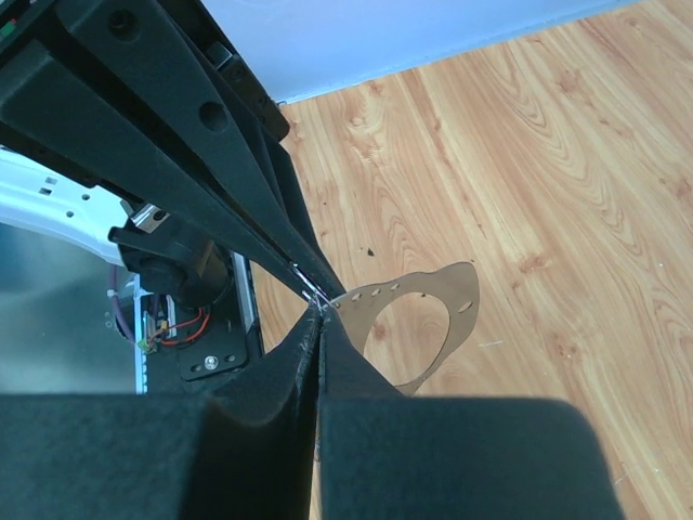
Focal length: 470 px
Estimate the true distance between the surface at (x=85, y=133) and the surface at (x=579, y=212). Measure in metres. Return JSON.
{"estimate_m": 0.481}

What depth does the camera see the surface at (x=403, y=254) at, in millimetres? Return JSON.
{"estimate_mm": 494}

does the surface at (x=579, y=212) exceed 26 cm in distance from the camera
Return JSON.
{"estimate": true}

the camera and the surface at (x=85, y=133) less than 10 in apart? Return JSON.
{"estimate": true}

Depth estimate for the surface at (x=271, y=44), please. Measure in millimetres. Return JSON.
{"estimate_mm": 617}

